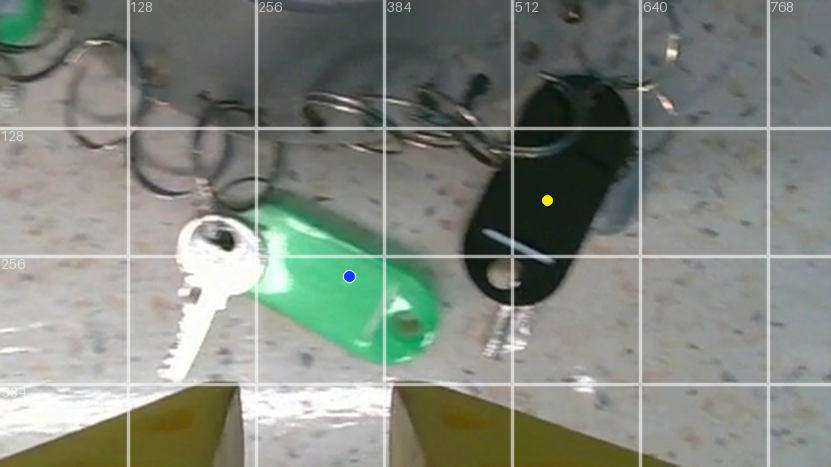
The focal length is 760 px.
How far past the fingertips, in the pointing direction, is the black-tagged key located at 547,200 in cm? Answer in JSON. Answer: {"answer_cm": 6.2}
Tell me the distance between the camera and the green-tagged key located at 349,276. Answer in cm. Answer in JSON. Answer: {"answer_cm": 15.8}
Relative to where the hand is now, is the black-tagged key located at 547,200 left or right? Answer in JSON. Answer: {"answer": "right"}
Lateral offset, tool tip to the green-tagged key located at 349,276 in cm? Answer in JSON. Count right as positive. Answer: {"right_cm": 0.8}
